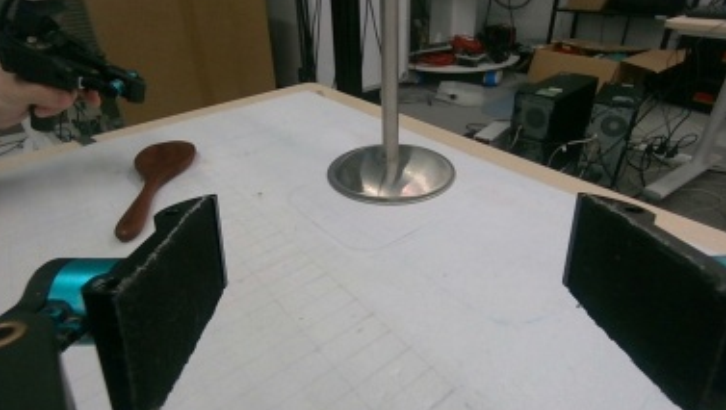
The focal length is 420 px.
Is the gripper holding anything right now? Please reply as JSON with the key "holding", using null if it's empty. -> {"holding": null}
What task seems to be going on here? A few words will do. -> Robot manipulation of kitchen utensils
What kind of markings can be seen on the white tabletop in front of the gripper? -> There are faint grid-like lines drawn on the white surface.
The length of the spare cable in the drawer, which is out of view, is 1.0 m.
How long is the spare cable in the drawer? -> The spare cable in the drawer is 1.0 m long.
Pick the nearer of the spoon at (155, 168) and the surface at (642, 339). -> The surface at (642, 339)
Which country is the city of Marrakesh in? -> Marrakesh is in Morocco.
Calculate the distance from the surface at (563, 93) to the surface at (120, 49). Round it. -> 1.9 metres
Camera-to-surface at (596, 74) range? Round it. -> 2.4 metres
